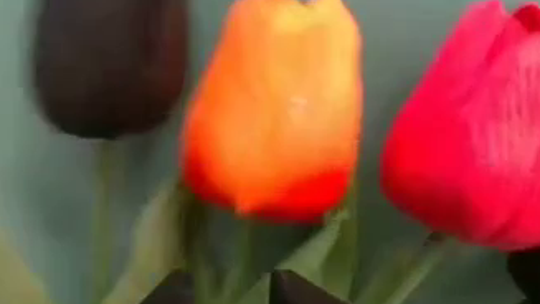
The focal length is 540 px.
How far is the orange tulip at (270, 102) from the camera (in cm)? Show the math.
Actual size ≈ 2.9 cm
Edges: (196, 96), (360, 110)
Apparent size = √((360 − 196)² + (110 − 96)²) = 165 px
Depth = focal length × actual size ÷ apparent size = 540 × 2.9 ÷ 165 = 9.5 cm
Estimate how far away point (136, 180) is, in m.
0.13
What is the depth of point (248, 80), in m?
0.09
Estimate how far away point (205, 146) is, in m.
0.10
